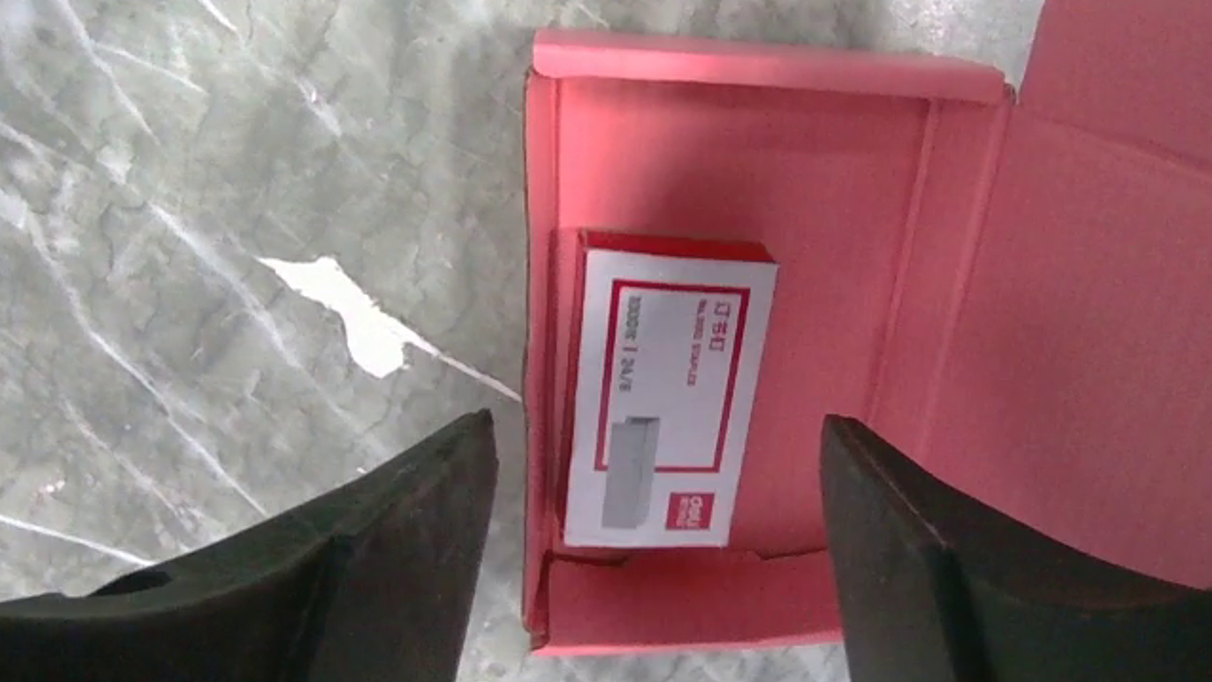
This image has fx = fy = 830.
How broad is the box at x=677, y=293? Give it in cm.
3.7 cm, roughly.
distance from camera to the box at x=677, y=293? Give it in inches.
About 6.2 in from the camera.
